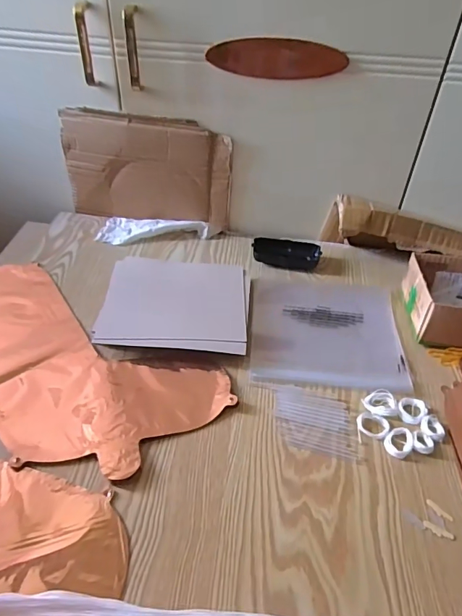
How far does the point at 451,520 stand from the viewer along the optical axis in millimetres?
416

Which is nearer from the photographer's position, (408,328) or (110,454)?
(110,454)

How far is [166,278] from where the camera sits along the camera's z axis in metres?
0.667

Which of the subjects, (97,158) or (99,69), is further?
(97,158)

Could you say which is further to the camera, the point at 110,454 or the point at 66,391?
the point at 66,391

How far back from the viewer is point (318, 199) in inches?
30.16

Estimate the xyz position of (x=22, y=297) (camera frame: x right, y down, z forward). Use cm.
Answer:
(-30.1, -1.5, 63.5)

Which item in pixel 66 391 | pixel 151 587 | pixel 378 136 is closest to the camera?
pixel 151 587

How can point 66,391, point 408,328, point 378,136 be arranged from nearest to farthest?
point 66,391, point 408,328, point 378,136

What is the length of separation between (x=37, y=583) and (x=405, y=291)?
0.577 meters

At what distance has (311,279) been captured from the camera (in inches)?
27.77

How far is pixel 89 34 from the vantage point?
63.9cm

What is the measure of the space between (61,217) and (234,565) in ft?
2.180

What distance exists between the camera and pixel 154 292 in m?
0.643

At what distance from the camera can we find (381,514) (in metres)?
0.419

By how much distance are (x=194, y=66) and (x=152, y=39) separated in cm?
6.7

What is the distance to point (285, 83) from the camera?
655 millimetres

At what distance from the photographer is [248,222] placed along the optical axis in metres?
0.792

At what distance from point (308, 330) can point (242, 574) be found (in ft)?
1.078

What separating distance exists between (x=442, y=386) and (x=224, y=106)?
50.6cm

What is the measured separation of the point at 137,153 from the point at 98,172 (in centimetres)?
8.2

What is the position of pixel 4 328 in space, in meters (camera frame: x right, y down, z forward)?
(-0.298, 0.027, 0.579)

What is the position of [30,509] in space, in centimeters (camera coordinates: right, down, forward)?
(-19.0, 19.0, 40.7)
